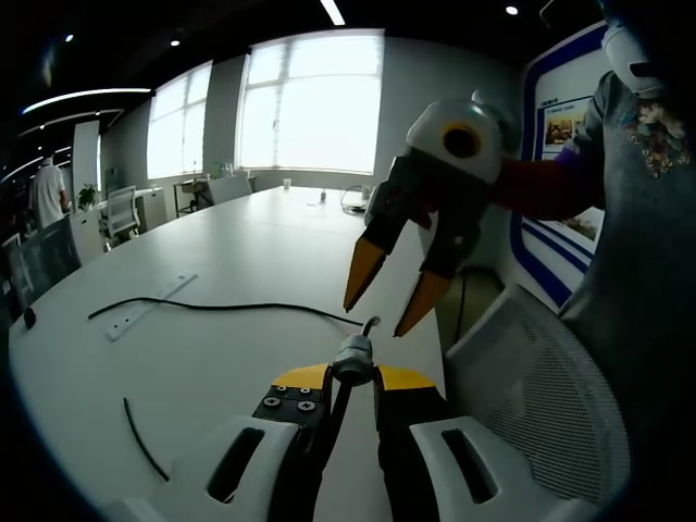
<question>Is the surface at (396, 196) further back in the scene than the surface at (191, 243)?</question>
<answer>Nope.</answer>
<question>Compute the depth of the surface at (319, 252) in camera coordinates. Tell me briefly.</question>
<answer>689 millimeters or so.</answer>
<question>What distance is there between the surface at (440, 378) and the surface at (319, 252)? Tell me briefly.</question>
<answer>499 millimeters or so.</answer>
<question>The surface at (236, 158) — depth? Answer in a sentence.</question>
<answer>The surface at (236, 158) sits about 2573 millimeters away.</answer>
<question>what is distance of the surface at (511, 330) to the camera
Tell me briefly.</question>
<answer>About 245 millimeters.</answer>
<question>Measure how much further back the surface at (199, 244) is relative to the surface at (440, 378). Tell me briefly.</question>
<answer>379 millimeters farther.</answer>
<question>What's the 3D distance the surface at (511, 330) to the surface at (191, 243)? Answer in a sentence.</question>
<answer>That's roughly 911 millimeters.</answer>
